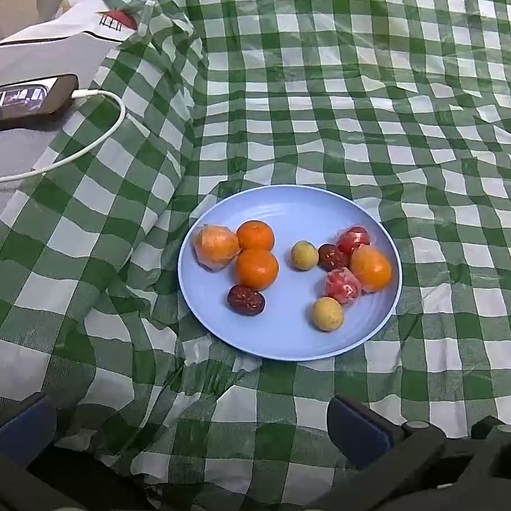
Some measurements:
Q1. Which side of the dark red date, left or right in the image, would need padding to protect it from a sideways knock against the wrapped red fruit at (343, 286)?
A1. right

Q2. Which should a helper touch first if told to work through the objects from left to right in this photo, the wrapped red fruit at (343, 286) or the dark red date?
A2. the dark red date

